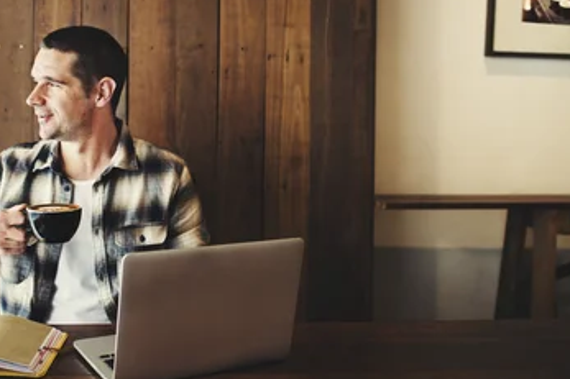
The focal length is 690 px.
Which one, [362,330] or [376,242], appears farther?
[376,242]

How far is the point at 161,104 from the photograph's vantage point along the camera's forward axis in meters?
2.27

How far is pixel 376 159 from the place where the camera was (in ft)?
8.83

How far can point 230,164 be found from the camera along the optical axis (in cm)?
234

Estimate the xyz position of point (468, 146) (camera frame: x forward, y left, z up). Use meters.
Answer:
(2.76, -0.71, 0.17)

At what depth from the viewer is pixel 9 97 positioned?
2.19 m

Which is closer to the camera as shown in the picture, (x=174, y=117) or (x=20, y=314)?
(x=20, y=314)

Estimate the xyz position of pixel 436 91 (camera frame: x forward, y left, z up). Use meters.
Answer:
(2.70, -0.57, 0.38)

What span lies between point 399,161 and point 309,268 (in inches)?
23.4

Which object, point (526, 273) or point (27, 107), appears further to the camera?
point (526, 273)

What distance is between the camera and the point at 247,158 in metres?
2.34

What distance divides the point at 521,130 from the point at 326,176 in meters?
0.90

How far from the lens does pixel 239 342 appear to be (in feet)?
4.06

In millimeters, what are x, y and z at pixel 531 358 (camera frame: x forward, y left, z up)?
(1390, -461, -316)

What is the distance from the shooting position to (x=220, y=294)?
3.84 feet

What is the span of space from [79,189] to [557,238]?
1.88 metres

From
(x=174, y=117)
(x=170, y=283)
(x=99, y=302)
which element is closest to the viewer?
(x=170, y=283)

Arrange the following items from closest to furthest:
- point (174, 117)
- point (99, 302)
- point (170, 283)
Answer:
1. point (170, 283)
2. point (99, 302)
3. point (174, 117)

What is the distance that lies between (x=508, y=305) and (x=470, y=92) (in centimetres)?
81

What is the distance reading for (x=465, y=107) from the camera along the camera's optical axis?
2739mm

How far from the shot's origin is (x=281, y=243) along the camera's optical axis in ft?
4.01

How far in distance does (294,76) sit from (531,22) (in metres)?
1.02

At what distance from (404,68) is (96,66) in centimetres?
121
